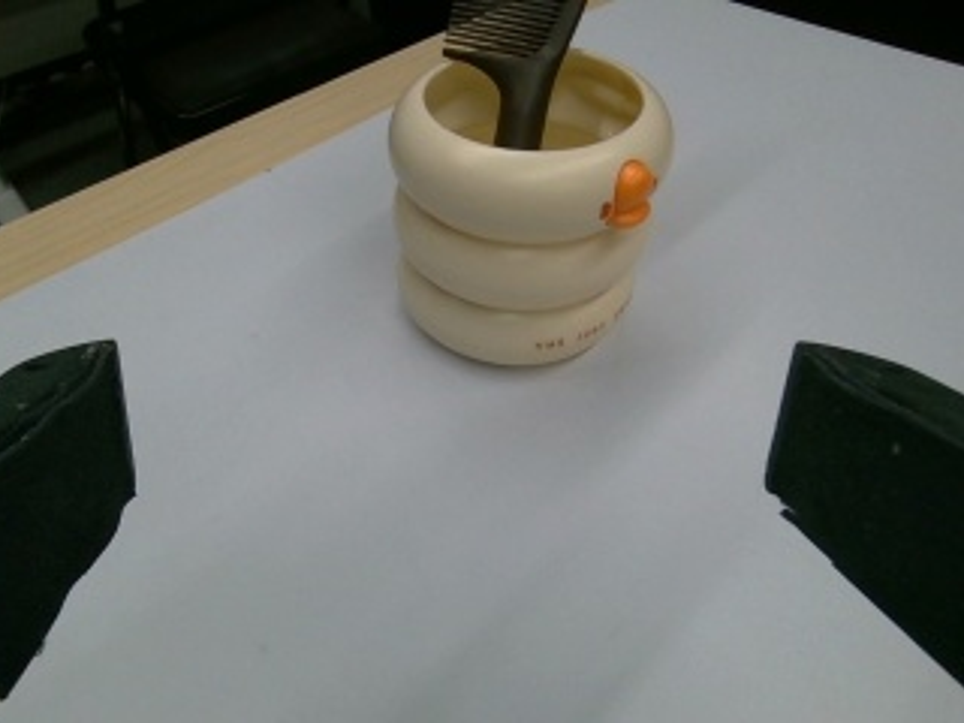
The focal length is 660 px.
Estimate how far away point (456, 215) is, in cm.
22.5
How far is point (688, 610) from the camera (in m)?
0.211
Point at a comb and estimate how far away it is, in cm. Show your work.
Pixel: (507, 37)
Edge pixels: (448, 55), (555, 76)
Span in pixels = √((555 − 448)² + (76 − 55)²) = 109 px
Real span ≈ 4.1 cm
Depth = focal length × real span ÷ span in pixels = 660 × 4.1 ÷ 109 = 24.8 cm
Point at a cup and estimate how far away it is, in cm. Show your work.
Pixel: (522, 221)
Edge pixels: (397, 217), (649, 200)
Span in pixels = √((649 − 397)² + (217 − 200)²) = 253 px
Real span ≈ 9.1 cm
Depth = focal length × real span ÷ span in pixels = 660 × 9.1 ÷ 253 = 23.7 cm
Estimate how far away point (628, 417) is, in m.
0.261
